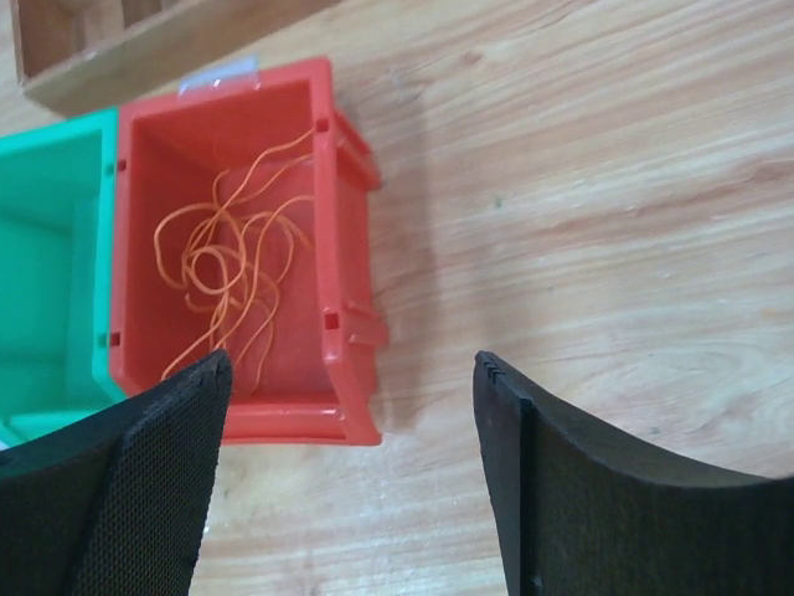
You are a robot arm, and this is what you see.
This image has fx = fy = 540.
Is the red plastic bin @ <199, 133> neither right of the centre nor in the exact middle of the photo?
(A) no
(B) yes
B

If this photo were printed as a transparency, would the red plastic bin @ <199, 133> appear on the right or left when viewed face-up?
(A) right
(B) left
B

